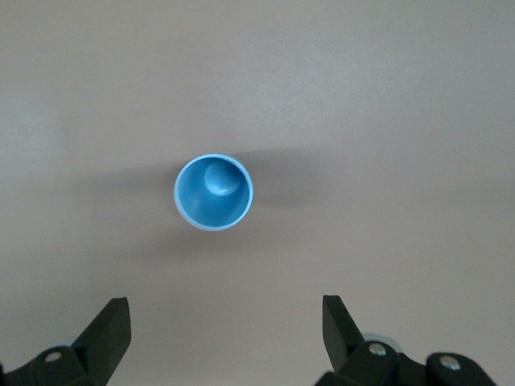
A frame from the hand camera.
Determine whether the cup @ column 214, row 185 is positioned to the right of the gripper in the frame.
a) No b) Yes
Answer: a) No
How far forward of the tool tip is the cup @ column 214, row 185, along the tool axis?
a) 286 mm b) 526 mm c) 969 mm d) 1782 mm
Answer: a) 286 mm
